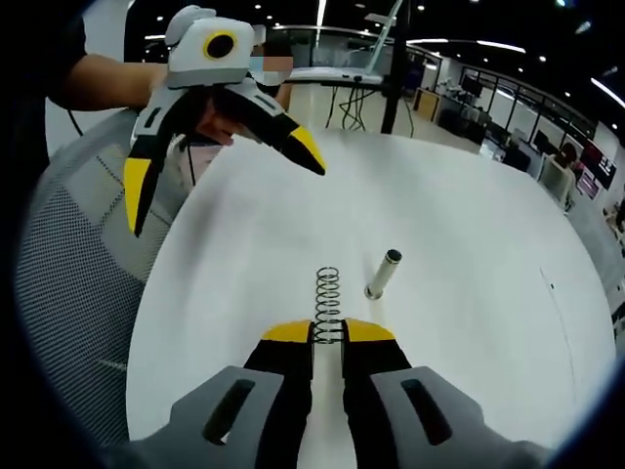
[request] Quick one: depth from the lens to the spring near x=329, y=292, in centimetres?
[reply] 17.8 centimetres.
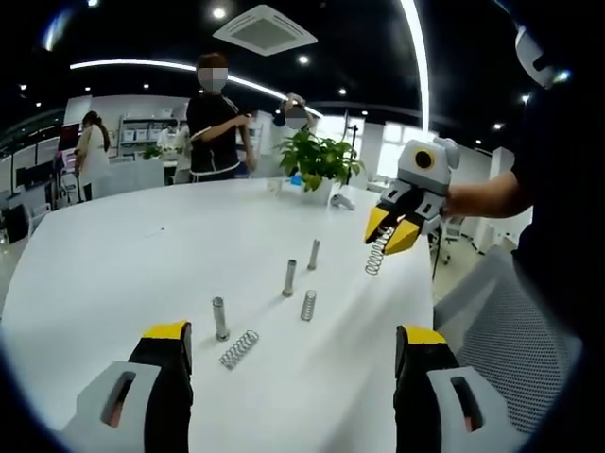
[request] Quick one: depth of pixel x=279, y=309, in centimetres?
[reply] 25.6 centimetres.
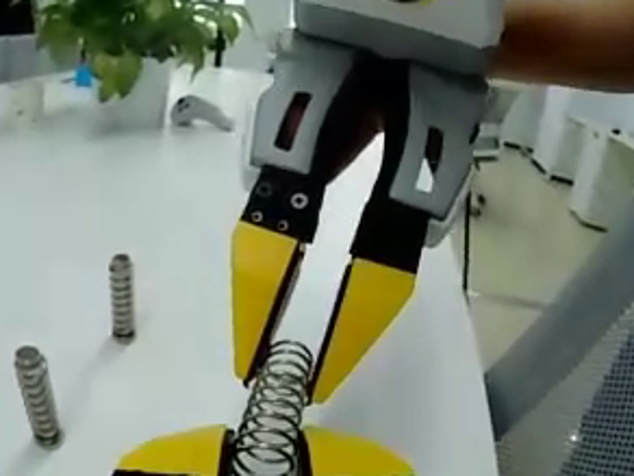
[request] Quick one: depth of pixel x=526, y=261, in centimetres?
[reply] 247.8 centimetres.
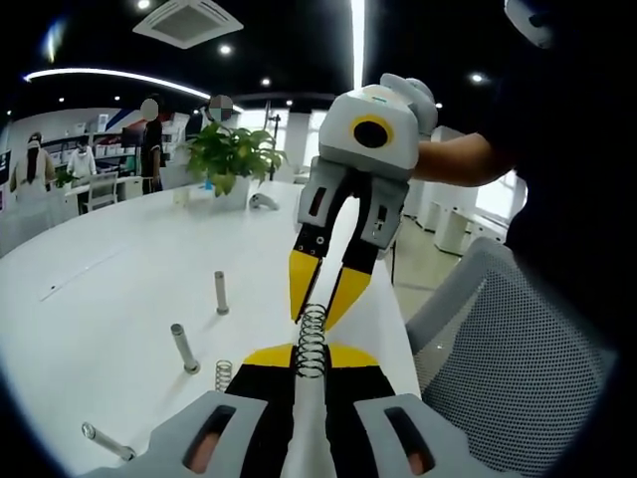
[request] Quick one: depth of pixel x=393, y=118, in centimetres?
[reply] 10.7 centimetres.
